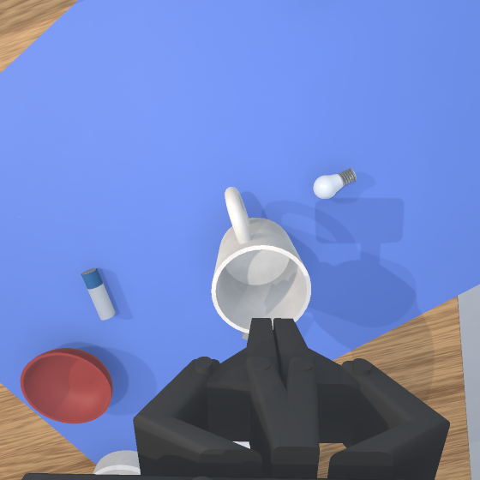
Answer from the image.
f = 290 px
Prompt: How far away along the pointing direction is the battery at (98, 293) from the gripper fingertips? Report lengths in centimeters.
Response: Estimated 15.4 centimeters.

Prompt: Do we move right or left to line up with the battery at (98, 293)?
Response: Left.

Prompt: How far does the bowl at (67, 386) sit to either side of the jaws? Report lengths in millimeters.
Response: Just about 205 millimeters to the left.

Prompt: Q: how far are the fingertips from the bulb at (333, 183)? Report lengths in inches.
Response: My estimate: 6.6 inches.

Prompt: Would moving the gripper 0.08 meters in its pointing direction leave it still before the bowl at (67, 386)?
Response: Yep

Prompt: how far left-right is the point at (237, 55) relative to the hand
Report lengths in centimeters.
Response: About 1.6 centimeters to the left.

